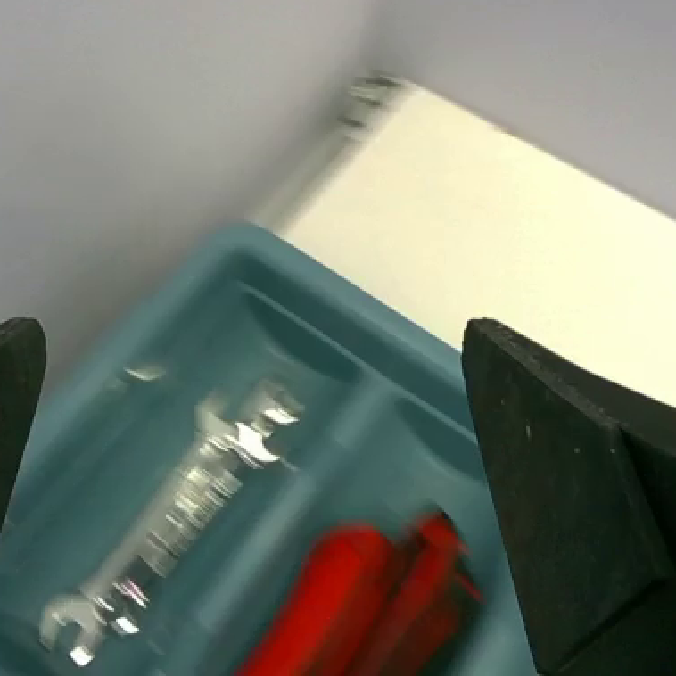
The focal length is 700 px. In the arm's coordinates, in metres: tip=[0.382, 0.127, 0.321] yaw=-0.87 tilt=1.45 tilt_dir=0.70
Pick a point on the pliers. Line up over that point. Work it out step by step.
Pliers: pixel (371, 605)
Spot straight below the gripper: (266, 547)
Error right in the image ~ 0.056 m
Error up in the image ~ -0.026 m
Image right, in the arm's axes = (cos(yaw), sin(yaw)) = (cos(-0.87), sin(-0.87)) = (0.645, -0.764)
Image up, in the arm's axes = (-sin(yaw), cos(yaw)) = (0.764, 0.645)
Move = error right * image right + error up * image up = 0.056 * (0.645, -0.764) + (-0.026) * (0.764, 0.645) = (0.016, -0.060) m
New position = tip + move = (0.382, 0.127) + (0.016, -0.060) = (0.398, 0.067) m
Length of the move = sqrt(0.016**2 + (-0.060)**2) = 0.062 m
Lined up before the move (within 0.02 m)? 0.062 >= 0.02, so no
